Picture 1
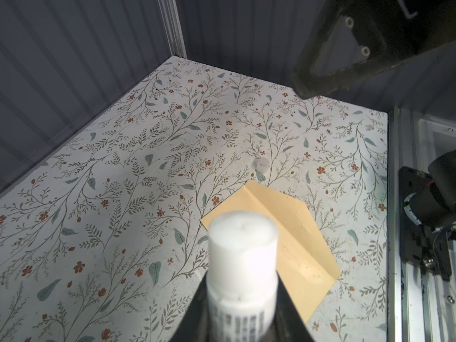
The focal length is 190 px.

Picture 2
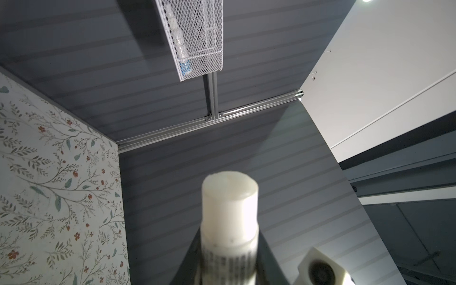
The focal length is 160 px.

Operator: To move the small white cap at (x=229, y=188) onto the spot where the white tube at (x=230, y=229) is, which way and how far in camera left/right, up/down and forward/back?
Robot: 0.001 meters to the right, 0.014 meters down, 0.004 meters back
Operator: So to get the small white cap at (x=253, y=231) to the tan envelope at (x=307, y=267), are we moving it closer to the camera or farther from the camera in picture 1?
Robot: farther
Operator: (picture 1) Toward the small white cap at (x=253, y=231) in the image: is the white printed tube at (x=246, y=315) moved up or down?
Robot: up
